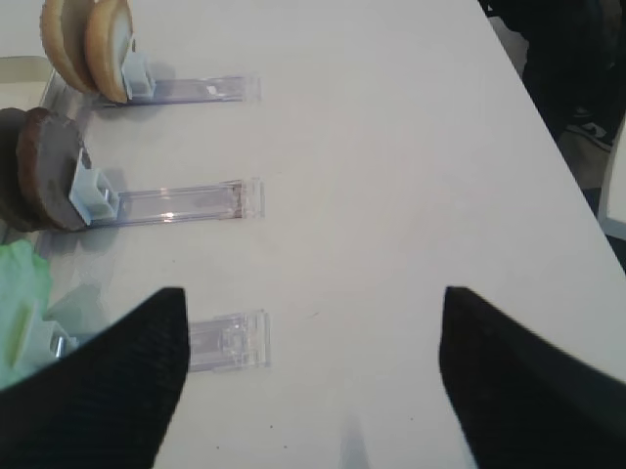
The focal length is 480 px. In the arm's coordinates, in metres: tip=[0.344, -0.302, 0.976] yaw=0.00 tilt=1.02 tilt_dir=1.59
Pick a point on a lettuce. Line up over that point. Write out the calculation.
Lettuce: at (19, 303)
Going straight down, the gripper lands at: (321, 464)
Error right in the image ≈ -0.180 m
Error up in the image ≈ 0.079 m
Image right, in the arm's axes = (cos(yaw), sin(yaw)) = (cos(0.00), sin(0.00)) = (1.000, 0.000)
Image up, in the arm's axes = (-sin(yaw), cos(yaw)) = (0.000, 1.000)
Move = error right × image right + error up × image up = -0.180 × (1.000, 0.000) + 0.079 × (0.000, 1.000) = (-0.180, 0.079) m
New position = tip + move = (0.344, -0.302) + (-0.180, 0.079) = (0.164, -0.223) m
Length of the move = √((-0.180)² + 0.079²) = 0.197 m
Already lined up (within 0.02 m)? 0.197 ≥ 0.02, so no
